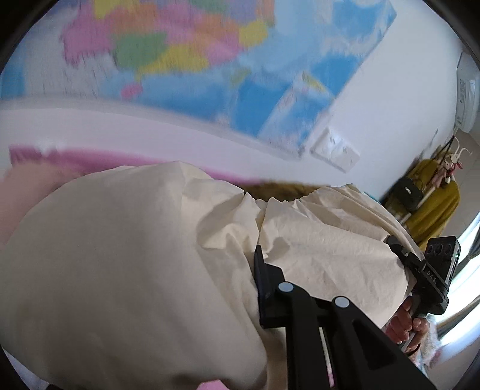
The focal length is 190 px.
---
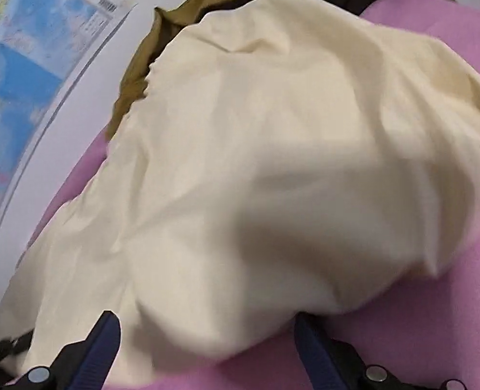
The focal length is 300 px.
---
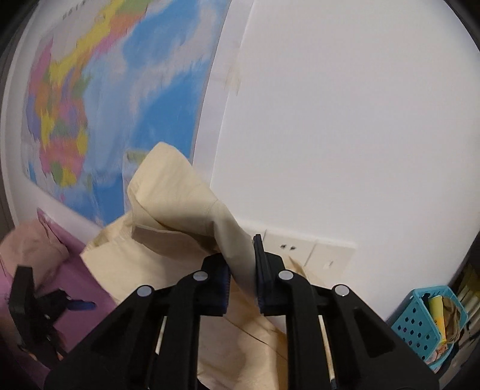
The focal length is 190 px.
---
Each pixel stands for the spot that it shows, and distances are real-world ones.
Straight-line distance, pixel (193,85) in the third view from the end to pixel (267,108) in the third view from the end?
They're about 163 millimetres apart.
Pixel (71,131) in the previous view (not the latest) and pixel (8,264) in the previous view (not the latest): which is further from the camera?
Pixel (8,264) in the previous view (not the latest) is more distant.
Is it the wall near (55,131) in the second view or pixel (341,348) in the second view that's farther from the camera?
the wall near (55,131) in the second view
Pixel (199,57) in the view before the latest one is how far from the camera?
The camera is 213 millimetres from pixel (199,57) in the view before the latest one.
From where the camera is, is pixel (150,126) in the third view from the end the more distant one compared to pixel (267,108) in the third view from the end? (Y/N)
N
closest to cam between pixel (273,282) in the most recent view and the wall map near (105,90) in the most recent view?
It's pixel (273,282) in the most recent view.
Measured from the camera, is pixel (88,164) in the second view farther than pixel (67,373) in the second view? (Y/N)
Y
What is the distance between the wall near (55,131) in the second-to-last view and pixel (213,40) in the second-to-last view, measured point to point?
About 415 millimetres apart.
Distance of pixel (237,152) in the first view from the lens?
Around 414 millimetres.
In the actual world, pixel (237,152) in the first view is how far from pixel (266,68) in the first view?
approx 203 millimetres
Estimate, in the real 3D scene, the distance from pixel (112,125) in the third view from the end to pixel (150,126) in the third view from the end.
78 millimetres
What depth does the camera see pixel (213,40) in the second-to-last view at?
Looks like 210 millimetres.
